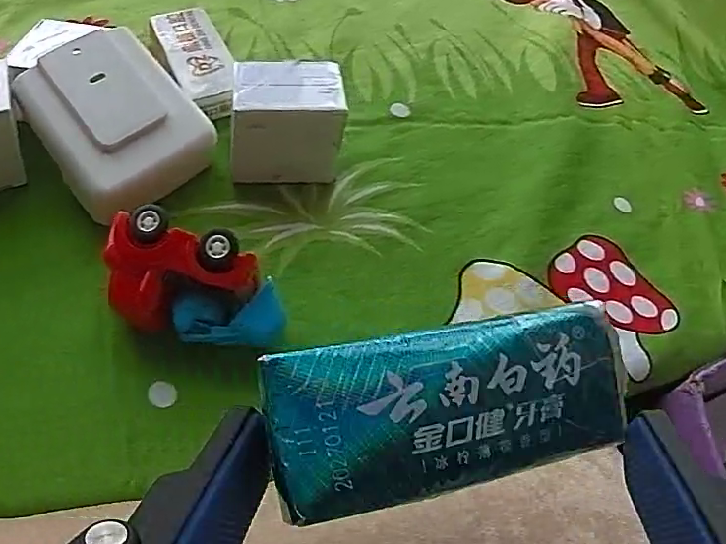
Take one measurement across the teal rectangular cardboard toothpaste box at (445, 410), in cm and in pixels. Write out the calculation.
True size ≈ 2.9 cm
Endpoints: (430, 329), (460, 488)
Size in pixels = √((460 - 430)² + (488 - 329)²) = 162 px
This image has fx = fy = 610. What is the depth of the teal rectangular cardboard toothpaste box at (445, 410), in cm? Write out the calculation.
Distance from the camera = focal length × true size / size in pixels = 610 × 2.9 / 162 = 10.9 cm
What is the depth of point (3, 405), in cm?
15.8
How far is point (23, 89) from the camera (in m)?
0.199
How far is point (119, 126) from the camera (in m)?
0.207
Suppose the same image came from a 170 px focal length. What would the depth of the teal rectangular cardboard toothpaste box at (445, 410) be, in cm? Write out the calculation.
Distance from the camera = focal length × true size / size in pixels = 170 × 2.9 / 162 = 3.0 cm
